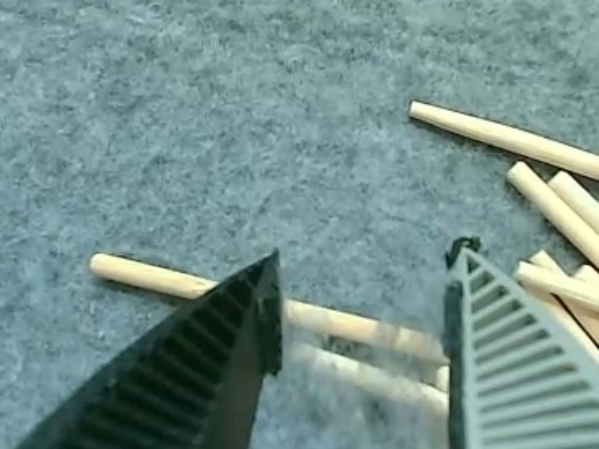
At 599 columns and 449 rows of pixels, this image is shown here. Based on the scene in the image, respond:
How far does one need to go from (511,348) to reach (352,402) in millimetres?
77

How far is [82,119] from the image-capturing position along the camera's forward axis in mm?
187

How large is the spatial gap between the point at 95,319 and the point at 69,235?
22 mm

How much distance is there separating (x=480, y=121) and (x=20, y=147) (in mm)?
116

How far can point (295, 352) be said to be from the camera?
0.582 feet

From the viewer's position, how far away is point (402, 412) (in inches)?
6.91

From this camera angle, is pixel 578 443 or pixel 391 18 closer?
pixel 578 443

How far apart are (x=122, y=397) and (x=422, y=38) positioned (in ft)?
0.401

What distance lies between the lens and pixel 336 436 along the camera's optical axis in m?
0.176

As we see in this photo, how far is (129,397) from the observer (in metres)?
0.096

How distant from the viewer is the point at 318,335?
17.5 cm

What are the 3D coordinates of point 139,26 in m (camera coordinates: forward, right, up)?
(0.187, -0.041, 0.051)

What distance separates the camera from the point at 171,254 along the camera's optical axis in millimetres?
183

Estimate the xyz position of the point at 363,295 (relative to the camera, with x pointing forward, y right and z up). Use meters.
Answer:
(0.178, 0.015, -0.017)

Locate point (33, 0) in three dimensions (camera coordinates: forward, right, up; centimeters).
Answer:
(19.0, -7.0, 5.9)

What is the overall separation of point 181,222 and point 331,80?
52mm

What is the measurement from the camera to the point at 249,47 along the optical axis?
0.607ft

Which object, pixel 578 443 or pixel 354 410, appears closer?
pixel 578 443

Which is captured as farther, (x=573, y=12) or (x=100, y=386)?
(x=573, y=12)

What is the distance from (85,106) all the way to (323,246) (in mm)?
71

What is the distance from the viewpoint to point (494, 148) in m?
0.178
